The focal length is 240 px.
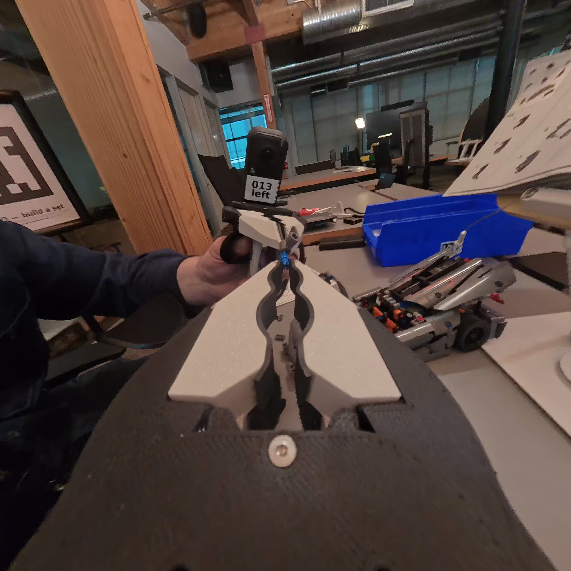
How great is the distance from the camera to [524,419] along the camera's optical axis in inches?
8.78

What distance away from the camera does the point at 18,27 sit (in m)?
2.045

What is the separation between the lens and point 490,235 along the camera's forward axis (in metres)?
0.476

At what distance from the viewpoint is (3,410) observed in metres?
0.282

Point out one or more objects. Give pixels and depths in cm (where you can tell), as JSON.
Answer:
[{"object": "blue plastic bin", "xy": [432, 228], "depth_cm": 48.2}, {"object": "small grey lego connector", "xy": [292, 239], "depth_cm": 15.8}, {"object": "half-built grey lego car", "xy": [438, 309], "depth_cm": 27.9}, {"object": "short blue lego pin", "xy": [283, 257]}]

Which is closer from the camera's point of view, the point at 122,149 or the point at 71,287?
the point at 71,287

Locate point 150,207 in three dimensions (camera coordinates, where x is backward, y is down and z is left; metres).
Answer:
(-0.643, -0.209, 0.363)

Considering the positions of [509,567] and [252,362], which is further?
[252,362]

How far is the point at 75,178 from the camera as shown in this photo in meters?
2.567

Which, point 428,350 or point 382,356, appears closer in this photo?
point 382,356

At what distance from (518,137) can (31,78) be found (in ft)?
11.895

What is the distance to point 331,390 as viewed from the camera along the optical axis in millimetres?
66

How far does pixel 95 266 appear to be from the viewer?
0.377 meters

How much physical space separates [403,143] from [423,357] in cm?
174.8

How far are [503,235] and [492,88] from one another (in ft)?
2.178

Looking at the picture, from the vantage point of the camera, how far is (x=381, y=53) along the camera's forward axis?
461.6 cm

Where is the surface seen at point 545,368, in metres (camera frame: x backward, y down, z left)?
(-0.259, 0.090, -0.282)

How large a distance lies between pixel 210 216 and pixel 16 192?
4.113 m
